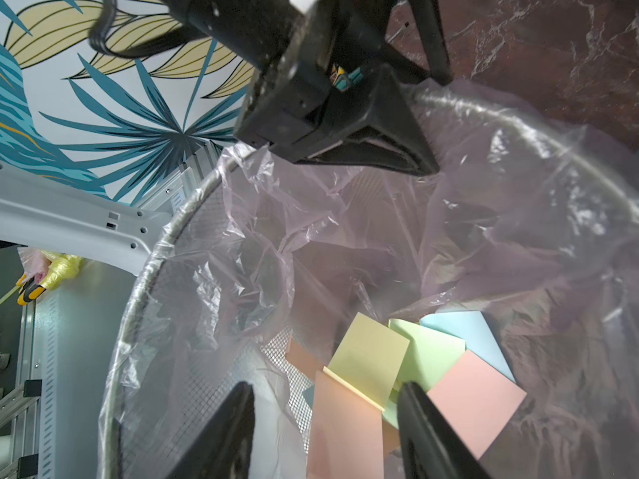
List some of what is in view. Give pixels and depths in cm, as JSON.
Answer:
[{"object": "yellow sticky note", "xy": [370, 361], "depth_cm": 25.6}]

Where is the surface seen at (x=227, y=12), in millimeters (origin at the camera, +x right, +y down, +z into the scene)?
(-32, -75, 102)

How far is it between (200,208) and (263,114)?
87mm

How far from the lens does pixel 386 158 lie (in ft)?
0.50

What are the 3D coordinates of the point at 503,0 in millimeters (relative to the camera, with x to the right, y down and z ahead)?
(285, -345, 440)

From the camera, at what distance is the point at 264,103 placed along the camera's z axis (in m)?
0.11

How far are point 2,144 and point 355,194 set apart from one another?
2.075 feet

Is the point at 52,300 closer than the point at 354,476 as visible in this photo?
No

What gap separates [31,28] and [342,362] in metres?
0.58

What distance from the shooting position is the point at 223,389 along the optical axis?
0.20m

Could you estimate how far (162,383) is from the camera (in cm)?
16.8

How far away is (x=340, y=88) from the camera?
11.9 cm

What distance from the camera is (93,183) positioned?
0.60 meters

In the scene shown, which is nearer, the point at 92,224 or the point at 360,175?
the point at 360,175

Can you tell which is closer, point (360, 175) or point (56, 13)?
point (360, 175)

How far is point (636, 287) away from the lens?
0.295 ft

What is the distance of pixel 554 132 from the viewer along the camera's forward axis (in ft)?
0.34

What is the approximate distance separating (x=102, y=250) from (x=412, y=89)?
0.32 metres
